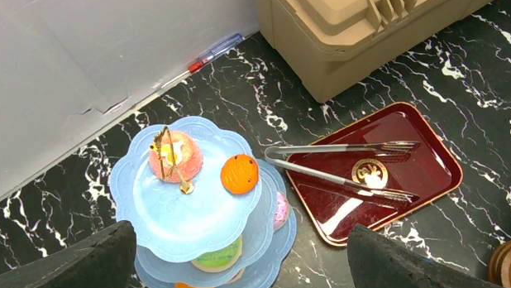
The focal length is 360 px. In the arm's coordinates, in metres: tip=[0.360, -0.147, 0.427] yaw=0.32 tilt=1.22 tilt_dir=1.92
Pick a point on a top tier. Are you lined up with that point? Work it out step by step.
Top tier: at (187, 226)
Where the gripper would land if lowered straight down: (264, 287)
Offset right in the image ≈ -0.073 m
Offset up in the image ≈ 0.048 m
Image right, in the arm's axes = (cos(yaw), sin(yaw)) = (cos(0.32), sin(0.32)) = (0.949, 0.315)
Image up, in the arm's axes = (-sin(yaw), cos(yaw)) = (-0.315, 0.949)
Move = offset right × image right + offset up × image up = -0.073 × (0.949, 0.315) + 0.048 × (-0.315, 0.949) = (-0.084, 0.023) m
New position = tip + move = (0.360, -0.147) + (-0.084, 0.023) = (0.276, -0.124) m
Length of the move = √((-0.084)² + 0.023²) = 0.087 m
Lined up (within 0.02 m)? 0.087 ≥ 0.02, so no
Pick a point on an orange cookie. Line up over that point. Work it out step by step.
Orange cookie: at (241, 169)
Where the gripper would land if lowered straight down: (264, 287)
Offset right in the image ≈ -0.018 m
Offset up in the image ≈ 0.108 m
Image right, in the arm's axes = (cos(yaw), sin(yaw)) = (cos(0.32), sin(0.32)) = (0.949, 0.315)
Image up, in the arm's axes = (-sin(yaw), cos(yaw)) = (-0.315, 0.949)
Move = offset right × image right + offset up × image up = -0.018 × (0.949, 0.315) + 0.108 × (-0.315, 0.949) = (-0.051, 0.097) m
New position = tip + move = (0.360, -0.147) + (-0.051, 0.097) = (0.309, -0.050) m
Length of the move = √((-0.051)² + 0.097²) = 0.110 m
Lined up already (within 0.02 m)? 0.110 ≥ 0.02, so no
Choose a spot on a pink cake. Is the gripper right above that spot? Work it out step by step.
Pink cake: at (187, 156)
Where the gripper would land if lowered straight down: (264, 287)
Offset right in the image ≈ -0.071 m
Offset up in the image ≈ 0.115 m
Image right, in the arm's axes = (cos(yaw), sin(yaw)) = (cos(0.32), sin(0.32)) = (0.949, 0.315)
Image up, in the arm's axes = (-sin(yaw), cos(yaw)) = (-0.315, 0.949)
Move = offset right × image right + offset up × image up = -0.071 × (0.949, 0.315) + 0.115 × (-0.315, 0.949) = (-0.104, 0.087) m
New position = tip + move = (0.360, -0.147) + (-0.104, 0.087) = (0.256, -0.060) m
Length of the move = √((-0.104)² + 0.087²) = 0.136 m
Lined up (within 0.02 m)? 0.136 ≥ 0.02, so no
